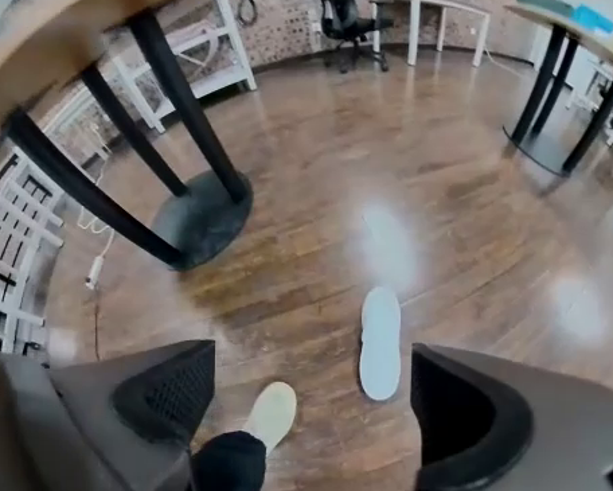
Taking depth into account, pixel (139, 257) and pixel (157, 284) are 9.5 inches apart.
Looking at pixel (157, 284) and pixel (477, 306), the camera sits closer to pixel (477, 306).
Measured in 3D, the distance from pixel (402, 193) to pixel (222, 296) is 31.7 inches.
The 3D distance between pixel (477, 306) and pixel (135, 167) comes to 91.3 inches.
From the lens, pixel (135, 167) is about 53.6 inches away.
Between pixel (139, 257) and pixel (465, 199), the object deeper in the scene is pixel (139, 257).
The photo places pixel (402, 193) at a depth of 30.5 inches.
Pixel (222, 296) has a depth from the camera of 26.9 inches.
